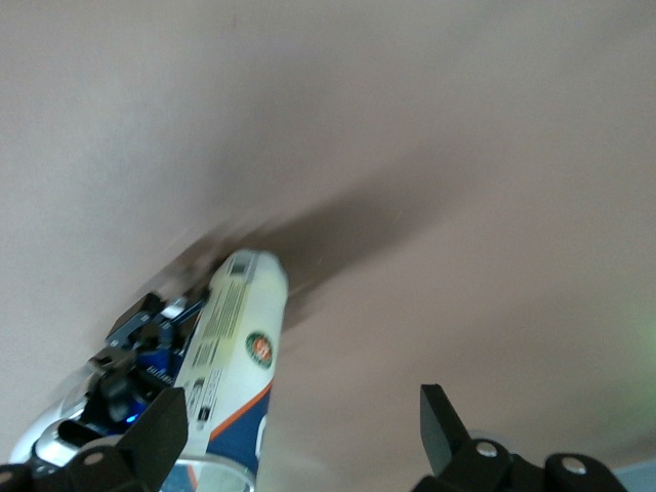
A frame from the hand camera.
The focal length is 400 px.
How far do I need to slide sideways to line up with the can at (223, 376)? Round it. left 0.06 m
Would the hand remain short of the can at (223, 376) following a 0.05 m forward move along its axis? (yes/no) yes
